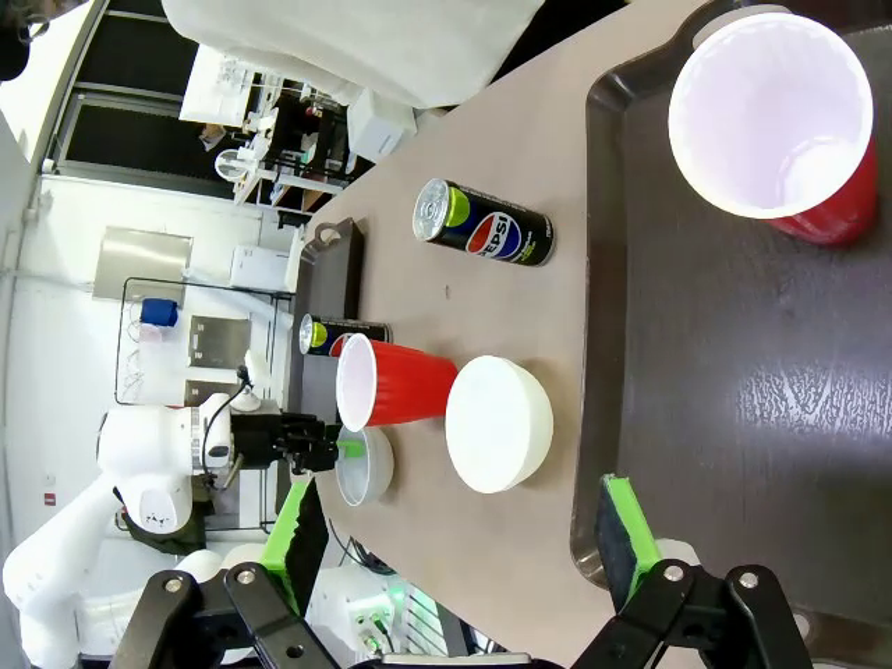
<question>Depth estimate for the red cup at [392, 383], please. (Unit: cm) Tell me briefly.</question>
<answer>About 46.8 cm.</answer>
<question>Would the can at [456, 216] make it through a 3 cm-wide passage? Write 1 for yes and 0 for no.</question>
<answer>0</answer>
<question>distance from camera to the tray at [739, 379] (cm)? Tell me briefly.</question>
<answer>Roughly 27.2 cm from the viewpoint.</answer>
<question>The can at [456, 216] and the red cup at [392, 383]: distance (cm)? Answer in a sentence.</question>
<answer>It's about 17.6 cm.</answer>
